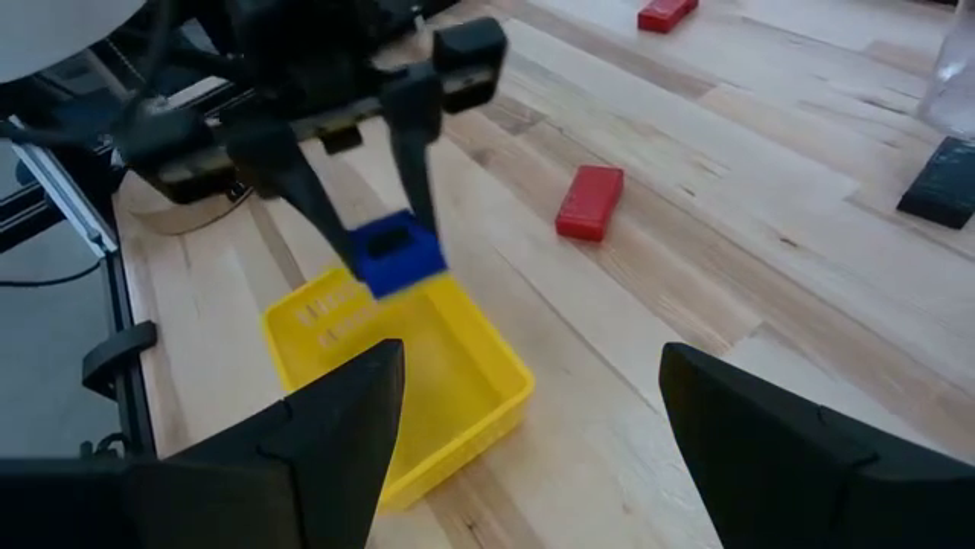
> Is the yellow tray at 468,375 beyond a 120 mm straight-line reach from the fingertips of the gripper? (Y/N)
Y.
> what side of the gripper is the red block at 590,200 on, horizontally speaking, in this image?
Right.
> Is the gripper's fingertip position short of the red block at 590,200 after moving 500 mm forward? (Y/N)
N.
